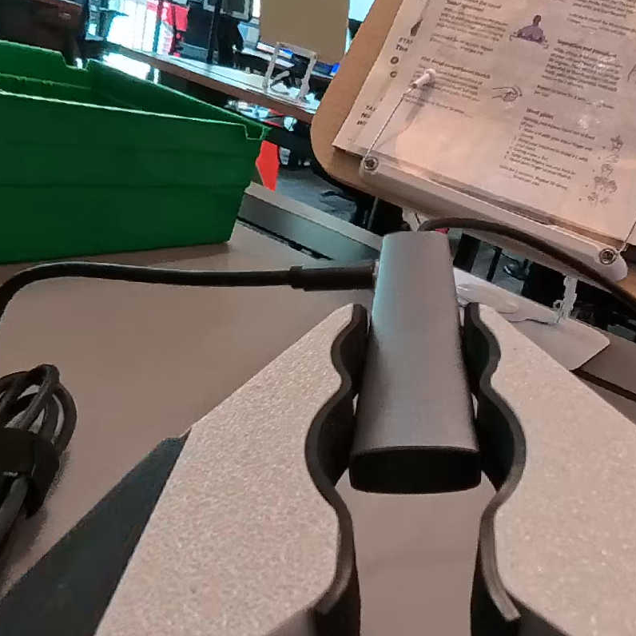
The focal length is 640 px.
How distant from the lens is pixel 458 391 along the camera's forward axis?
0.111 m

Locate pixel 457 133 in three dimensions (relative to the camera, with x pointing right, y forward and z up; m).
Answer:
(0.112, 0.493, 0.139)

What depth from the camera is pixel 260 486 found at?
8.5 cm

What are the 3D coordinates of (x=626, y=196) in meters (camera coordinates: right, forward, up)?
(0.223, 0.436, 0.086)

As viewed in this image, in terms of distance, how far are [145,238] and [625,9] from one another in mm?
398

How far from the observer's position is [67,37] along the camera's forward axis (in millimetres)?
3764

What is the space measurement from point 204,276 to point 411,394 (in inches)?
4.51

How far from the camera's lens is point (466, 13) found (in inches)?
20.55

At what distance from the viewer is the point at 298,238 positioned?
66.5 cm

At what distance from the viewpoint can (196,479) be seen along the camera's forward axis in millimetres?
88

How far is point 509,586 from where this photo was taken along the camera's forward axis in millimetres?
67

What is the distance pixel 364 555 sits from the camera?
0.812ft

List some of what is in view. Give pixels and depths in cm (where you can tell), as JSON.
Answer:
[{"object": "black cable", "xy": [147, 275]}, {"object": "dark grey hub", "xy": [413, 364], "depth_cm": 11.8}]
